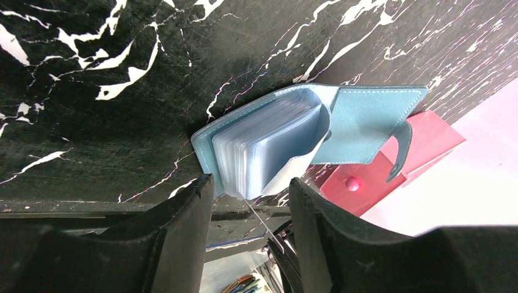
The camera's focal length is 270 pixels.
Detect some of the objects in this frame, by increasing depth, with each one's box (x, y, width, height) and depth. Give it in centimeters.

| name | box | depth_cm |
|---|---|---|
| light blue card holder | [191, 84, 236, 115] | 19.8 |
| red box | [320, 111, 145, 105] | 37.2 |

